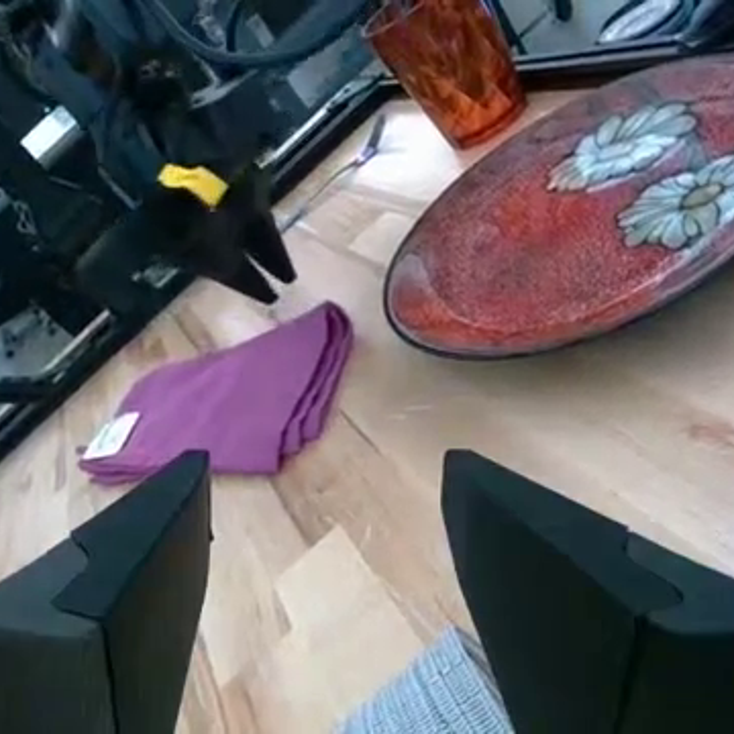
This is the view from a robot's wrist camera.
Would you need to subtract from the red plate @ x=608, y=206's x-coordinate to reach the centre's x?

Yes

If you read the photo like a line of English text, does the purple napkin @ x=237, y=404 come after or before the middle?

Before

